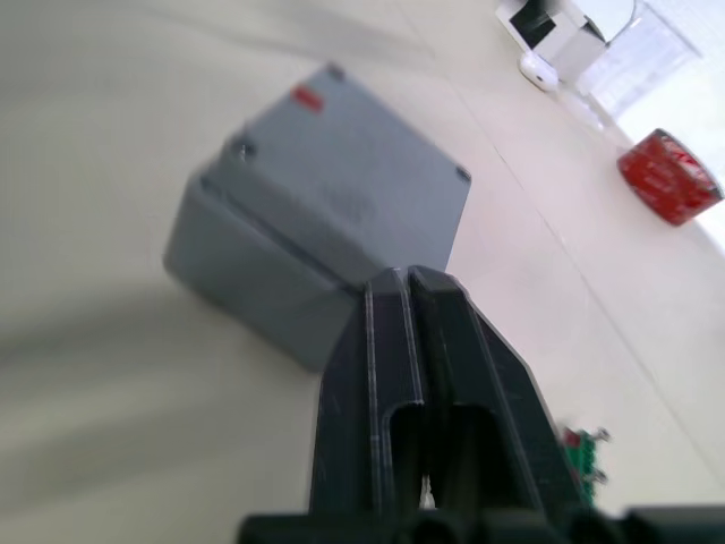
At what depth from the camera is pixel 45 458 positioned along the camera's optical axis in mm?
102

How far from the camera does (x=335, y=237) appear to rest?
0.113 m

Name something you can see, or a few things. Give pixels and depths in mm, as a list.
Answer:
- lid [341, 183]: 124 mm

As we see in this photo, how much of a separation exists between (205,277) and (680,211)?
20.67 inches

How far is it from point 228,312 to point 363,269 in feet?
0.171

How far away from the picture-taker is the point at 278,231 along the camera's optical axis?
11.5cm

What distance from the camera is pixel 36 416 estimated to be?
0.344 feet

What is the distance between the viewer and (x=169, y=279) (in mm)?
137

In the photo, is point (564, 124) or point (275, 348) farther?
point (564, 124)

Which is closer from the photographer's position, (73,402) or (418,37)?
(73,402)

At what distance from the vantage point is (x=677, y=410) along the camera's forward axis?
25.8cm

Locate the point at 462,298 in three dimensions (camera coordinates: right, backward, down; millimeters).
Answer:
(17, -77, 5)

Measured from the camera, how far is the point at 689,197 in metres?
0.468

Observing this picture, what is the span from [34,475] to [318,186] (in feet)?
0.312

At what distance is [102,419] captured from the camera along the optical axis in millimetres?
111

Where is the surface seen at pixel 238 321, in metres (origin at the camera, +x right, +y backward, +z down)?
(-0.040, -0.141, 0.016)

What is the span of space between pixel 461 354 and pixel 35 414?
4.09 inches

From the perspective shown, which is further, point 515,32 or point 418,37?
point 515,32
